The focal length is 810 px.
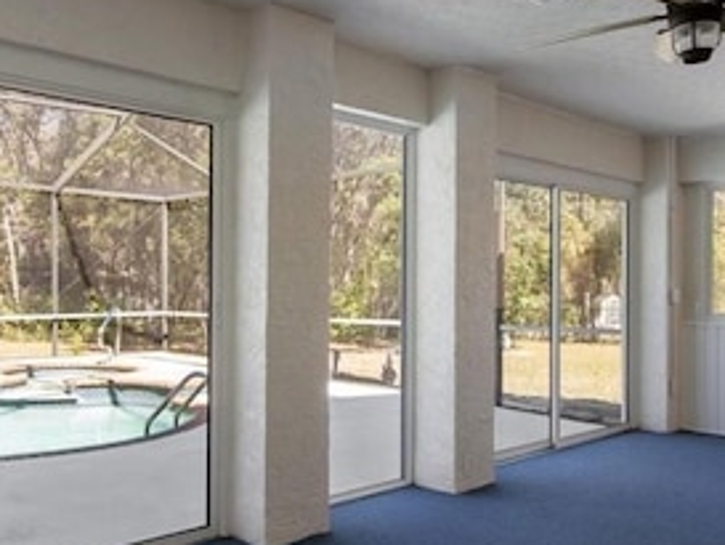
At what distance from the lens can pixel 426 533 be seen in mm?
4133

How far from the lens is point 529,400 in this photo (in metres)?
6.22

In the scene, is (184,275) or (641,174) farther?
(641,174)

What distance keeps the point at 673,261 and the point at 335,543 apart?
4439 mm

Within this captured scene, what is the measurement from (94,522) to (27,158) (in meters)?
1.87

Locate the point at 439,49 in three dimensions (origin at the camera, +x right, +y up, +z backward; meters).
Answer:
(0.43, 1.26, -4.63)

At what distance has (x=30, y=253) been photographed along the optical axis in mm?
4080

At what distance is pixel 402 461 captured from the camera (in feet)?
17.0

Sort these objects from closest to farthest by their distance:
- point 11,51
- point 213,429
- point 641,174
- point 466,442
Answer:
point 11,51 → point 213,429 → point 466,442 → point 641,174

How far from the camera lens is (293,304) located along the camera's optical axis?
4007 millimetres

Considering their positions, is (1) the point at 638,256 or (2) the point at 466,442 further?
(1) the point at 638,256

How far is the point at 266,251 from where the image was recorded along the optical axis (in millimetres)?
3909

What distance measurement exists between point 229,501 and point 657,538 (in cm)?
218

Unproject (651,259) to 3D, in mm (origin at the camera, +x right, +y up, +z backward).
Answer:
(2501, 106, -7097)

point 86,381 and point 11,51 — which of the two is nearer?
point 11,51

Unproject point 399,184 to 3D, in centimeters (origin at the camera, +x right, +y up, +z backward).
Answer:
(23, 55, -519)

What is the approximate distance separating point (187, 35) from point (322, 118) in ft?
2.57

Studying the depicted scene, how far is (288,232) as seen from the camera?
157 inches

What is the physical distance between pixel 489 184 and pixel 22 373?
3102 mm

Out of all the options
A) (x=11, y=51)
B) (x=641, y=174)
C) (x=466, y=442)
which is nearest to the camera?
(x=11, y=51)

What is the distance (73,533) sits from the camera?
12.8 ft

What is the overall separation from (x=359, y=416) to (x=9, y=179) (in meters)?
2.90

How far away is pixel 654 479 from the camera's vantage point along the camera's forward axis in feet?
17.5
